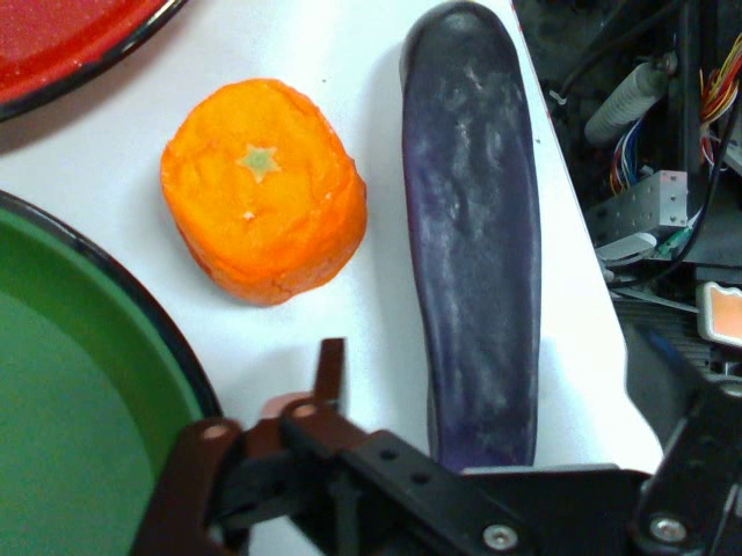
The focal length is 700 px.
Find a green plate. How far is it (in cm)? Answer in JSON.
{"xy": [101, 377], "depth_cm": 21.2}
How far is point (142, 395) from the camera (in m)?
0.207
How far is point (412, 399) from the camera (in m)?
0.232
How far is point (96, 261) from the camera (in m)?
0.198
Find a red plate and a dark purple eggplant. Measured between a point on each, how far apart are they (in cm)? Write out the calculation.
Red plate: pixel (58, 45), depth ≈ 22.5 cm
Dark purple eggplant: pixel (467, 147), depth ≈ 21.1 cm
Gap across the image ≈ 13.3 cm
Depth gap = 22.5 − 21.1 = 1.4 cm
Distance = √(gap across the image² + depth gap²) = √(13.3² + 1.4²) = 13.4 cm
